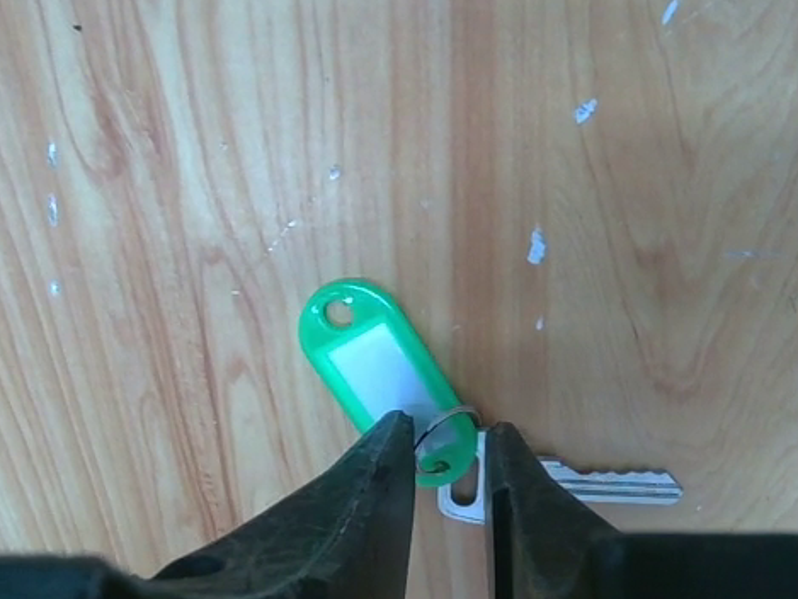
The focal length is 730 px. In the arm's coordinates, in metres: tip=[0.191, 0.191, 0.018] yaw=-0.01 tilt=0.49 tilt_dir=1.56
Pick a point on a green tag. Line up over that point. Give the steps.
Green tag: pixel (366, 356)
Where the gripper would land: (447, 424)
Gap right in the picture ≈ -0.015 m
Gap up in the picture ≈ 0.016 m
Picture right, in the arm's axes = (cos(yaw), sin(yaw)) = (cos(-0.01), sin(-0.01)) = (1.000, -0.010)
Picture up, in the arm's axes = (-sin(yaw), cos(yaw)) = (0.010, 1.000)
Move = gap right × picture right + gap up × picture up = -0.015 × (1.000, -0.010) + 0.016 × (0.010, 1.000) = (-0.015, 0.016) m
Goal = tip + move = (0.191, 0.191) + (-0.015, 0.016) = (0.176, 0.207) m
Distance to move = √((-0.015)² + 0.016²) = 0.022 m
Lined up before moving (within 0.02 m)? 0.022 ≥ 0.02, so no
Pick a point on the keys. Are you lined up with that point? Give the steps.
Keys: pixel (613, 484)
Where the gripper would land: (447, 424)
Gap right in the picture ≈ 0.036 m
Gap up in the picture ≈ -0.016 m
Picture right, in the arm's axes = (cos(yaw), sin(yaw)) = (cos(-0.01), sin(-0.01)) = (1.000, -0.010)
Picture up, in the arm's axes = (-sin(yaw), cos(yaw)) = (0.010, 1.000)
Move = gap right × picture right + gap up × picture up = 0.036 × (1.000, -0.010) + (-0.016) × (0.010, 1.000) = (0.036, -0.016) m
Goal = tip + move = (0.191, 0.191) + (0.036, -0.016) = (0.227, 0.175) m
Distance to move = √(0.036² + (-0.016)²) = 0.039 m
Lined up (within 0.02 m)? 0.039 ≥ 0.02, so no
